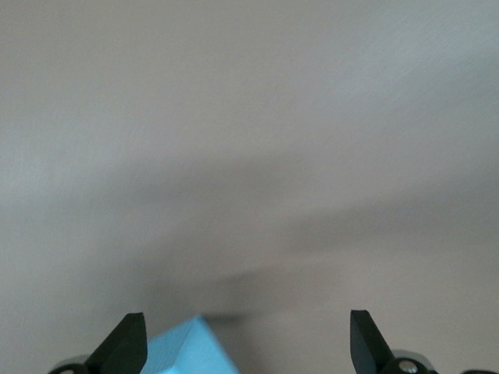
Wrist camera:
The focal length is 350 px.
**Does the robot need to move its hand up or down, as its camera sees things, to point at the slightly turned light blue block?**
down

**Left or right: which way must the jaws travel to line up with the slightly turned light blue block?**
left

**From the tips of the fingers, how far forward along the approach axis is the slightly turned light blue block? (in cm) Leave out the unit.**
5.5

